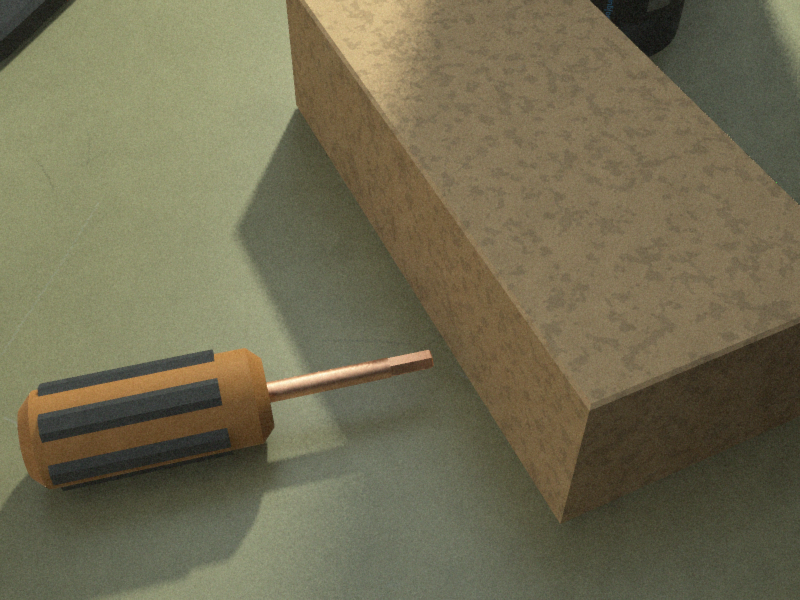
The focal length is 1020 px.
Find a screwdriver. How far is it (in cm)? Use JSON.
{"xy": [167, 413], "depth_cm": 21.3}
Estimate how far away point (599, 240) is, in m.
0.212
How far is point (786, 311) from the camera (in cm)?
20.0
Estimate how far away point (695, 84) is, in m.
0.317
